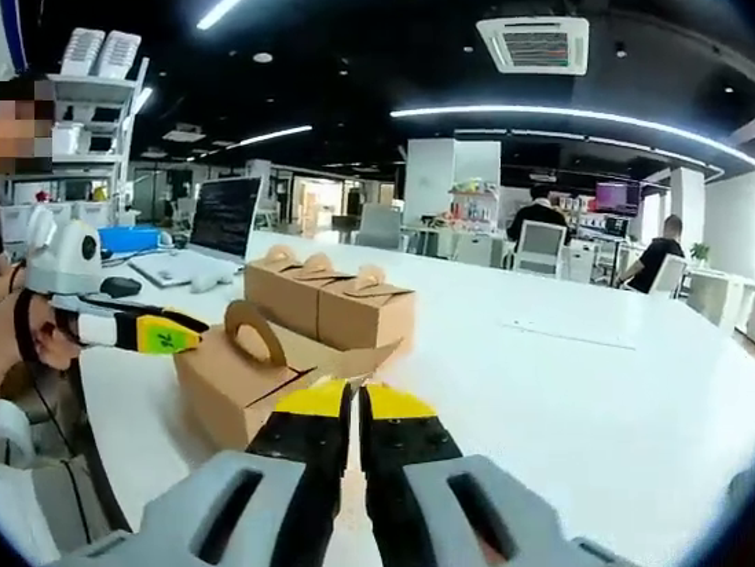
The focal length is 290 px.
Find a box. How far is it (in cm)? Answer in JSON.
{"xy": [367, 311], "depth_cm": 32.6}
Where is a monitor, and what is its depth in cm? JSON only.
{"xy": [227, 201], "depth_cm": 80.5}
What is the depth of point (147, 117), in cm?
392.8
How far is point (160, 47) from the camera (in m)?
2.186
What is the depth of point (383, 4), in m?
1.858
